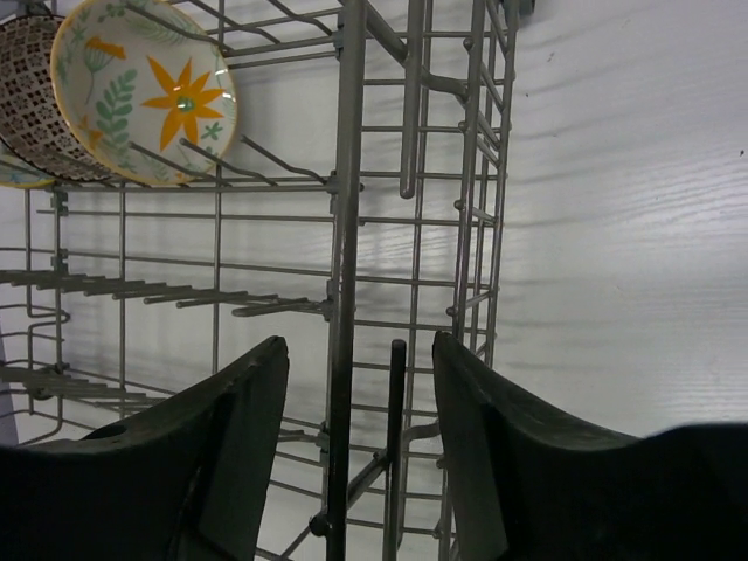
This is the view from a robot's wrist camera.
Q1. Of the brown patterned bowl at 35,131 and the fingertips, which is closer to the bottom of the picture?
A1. The fingertips are nearer the bottom of the picture than the brown patterned bowl at 35,131.

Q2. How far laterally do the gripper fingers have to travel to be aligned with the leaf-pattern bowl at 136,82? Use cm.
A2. 17.0 centimetres to the left.

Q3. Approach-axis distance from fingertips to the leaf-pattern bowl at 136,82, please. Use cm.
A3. About 24.9 centimetres, forward only.

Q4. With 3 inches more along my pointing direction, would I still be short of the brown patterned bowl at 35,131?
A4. Yes

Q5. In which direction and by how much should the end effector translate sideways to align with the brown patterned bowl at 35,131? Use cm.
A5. 23.2 centimetres to the left, approximately.

